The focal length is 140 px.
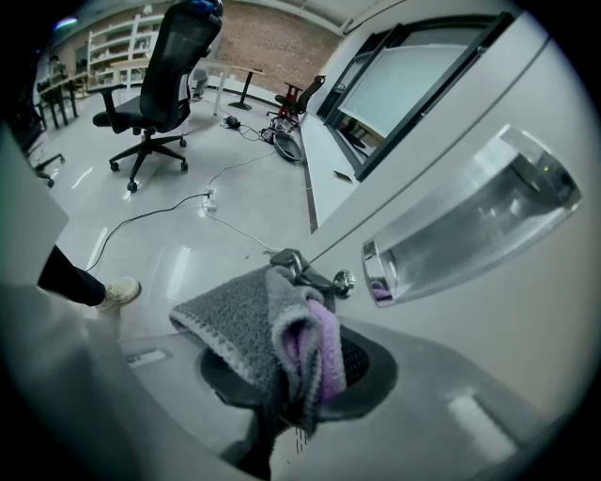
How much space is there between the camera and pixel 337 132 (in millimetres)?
1769

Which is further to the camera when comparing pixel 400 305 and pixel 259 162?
pixel 259 162

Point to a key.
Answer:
(307, 270)

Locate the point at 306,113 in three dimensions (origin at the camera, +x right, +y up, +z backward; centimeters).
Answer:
(11.6, 244.5, -219.5)

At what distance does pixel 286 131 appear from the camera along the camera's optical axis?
1858 mm

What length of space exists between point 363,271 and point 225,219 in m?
0.853

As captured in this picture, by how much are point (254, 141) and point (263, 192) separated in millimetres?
865

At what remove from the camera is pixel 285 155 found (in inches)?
54.78

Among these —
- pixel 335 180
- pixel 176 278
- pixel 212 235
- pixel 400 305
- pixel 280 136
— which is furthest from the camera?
pixel 280 136

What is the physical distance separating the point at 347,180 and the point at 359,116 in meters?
1.114

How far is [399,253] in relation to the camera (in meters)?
0.075

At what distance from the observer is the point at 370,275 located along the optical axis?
88mm

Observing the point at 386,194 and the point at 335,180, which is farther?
the point at 335,180

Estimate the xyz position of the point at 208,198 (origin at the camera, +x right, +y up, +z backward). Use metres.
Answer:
(-0.550, 0.249, -0.749)

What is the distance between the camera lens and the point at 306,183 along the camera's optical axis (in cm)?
133.8

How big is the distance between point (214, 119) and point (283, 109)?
1492mm

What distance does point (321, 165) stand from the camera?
1147 mm

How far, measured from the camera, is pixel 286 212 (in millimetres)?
1014
